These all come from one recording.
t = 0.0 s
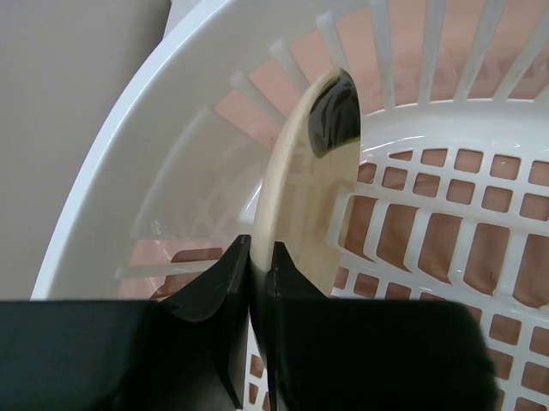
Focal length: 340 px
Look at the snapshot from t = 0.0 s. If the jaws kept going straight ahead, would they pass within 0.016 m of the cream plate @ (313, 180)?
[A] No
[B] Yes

[A] No

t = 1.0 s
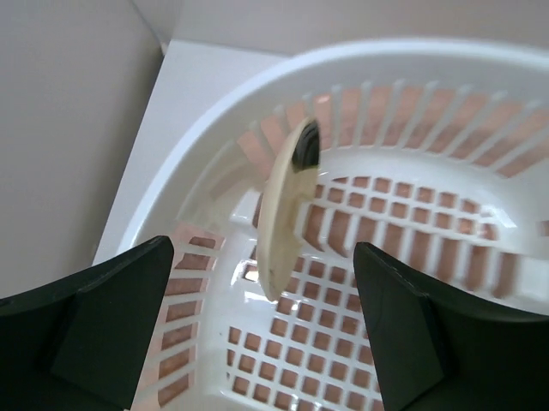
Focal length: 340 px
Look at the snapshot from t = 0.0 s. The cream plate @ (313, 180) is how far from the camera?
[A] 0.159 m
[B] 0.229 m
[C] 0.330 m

[A] 0.159 m

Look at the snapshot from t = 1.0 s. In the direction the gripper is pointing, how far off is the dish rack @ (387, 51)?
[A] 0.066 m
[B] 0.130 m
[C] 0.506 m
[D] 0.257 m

[B] 0.130 m

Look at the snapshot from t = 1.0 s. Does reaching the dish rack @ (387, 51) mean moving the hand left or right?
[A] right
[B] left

[A] right

